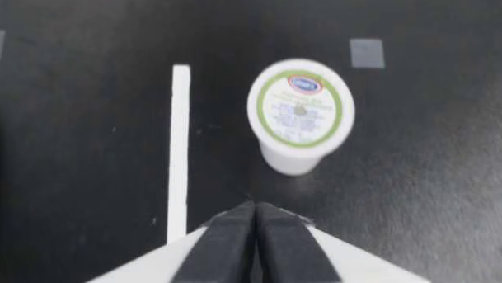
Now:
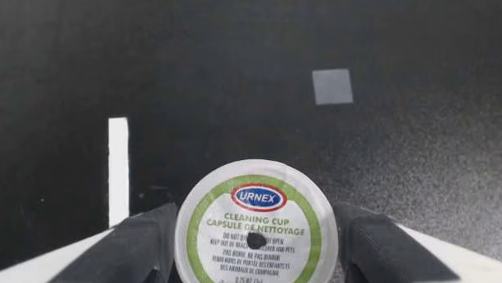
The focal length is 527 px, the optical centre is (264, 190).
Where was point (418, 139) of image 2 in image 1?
[439, 102]
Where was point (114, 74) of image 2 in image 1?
[180, 30]
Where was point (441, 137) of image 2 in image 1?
[459, 102]
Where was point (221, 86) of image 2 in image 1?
[271, 46]
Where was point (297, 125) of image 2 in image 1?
hidden
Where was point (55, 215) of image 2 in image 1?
[124, 143]
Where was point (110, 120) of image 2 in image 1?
[175, 67]
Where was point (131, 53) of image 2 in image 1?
[195, 13]
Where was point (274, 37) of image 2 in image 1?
[318, 9]
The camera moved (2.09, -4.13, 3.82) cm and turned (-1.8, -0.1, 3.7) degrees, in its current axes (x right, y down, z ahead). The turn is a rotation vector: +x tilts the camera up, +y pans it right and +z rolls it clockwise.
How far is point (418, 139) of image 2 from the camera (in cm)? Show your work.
Same point in image 1: (439, 102)
Lens distortion: small
Without the rotation = (439, 102) rotated by (1.8, 0.1, -3.7) degrees = (434, 74)
Disparity in y = 74 − 139 = -65 px
Pixels from centre = 74 − 190 = -116 px
Depth = (focal length × move down − pixels from centre × move ahead) ÷ disparity = (527 × (-4.13) − (-116) × 3.82) ÷ (-65) = (-2176.51 − (-443.12)) ÷ (-65) = -1733.39 ÷ (-65) = 26.7 cm
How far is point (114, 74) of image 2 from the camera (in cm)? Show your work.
Same point in image 1: (180, 30)
Lens distortion: small
Without the rotation = (180, 30) rotated by (1.8, 0.1, -3.7) degrees = (169, 18)
Disparity in y = 18 − 74 = -56 px
Pixels from centre = 18 − 190 = -172 px
Depth = (focal length × move down − pixels from centre × move ahead) ÷ disparity = (527 × (-4.13) − (-172) × 3.82) ÷ (-56) = (-2176.51 − (-657.04)) ÷ (-56) = -1519.47 ÷ (-56) = 27.1 cm
